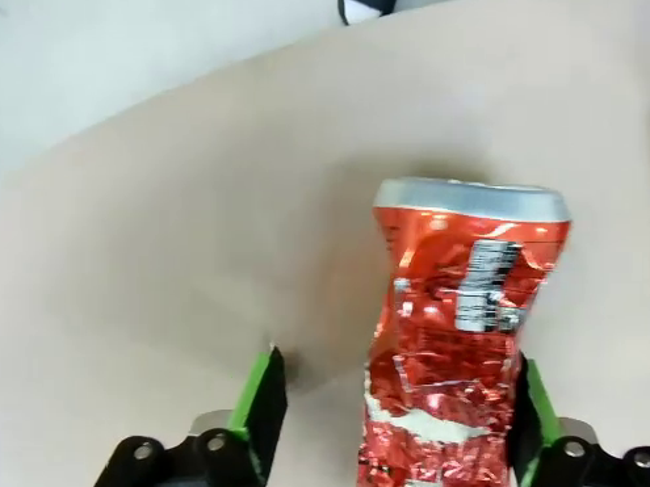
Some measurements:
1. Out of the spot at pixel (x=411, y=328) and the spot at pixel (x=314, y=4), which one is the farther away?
spot at pixel (x=314, y=4)
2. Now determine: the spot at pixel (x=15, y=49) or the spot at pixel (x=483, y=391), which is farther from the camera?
spot at pixel (x=15, y=49)
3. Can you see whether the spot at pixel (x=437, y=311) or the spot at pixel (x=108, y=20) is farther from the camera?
spot at pixel (x=108, y=20)
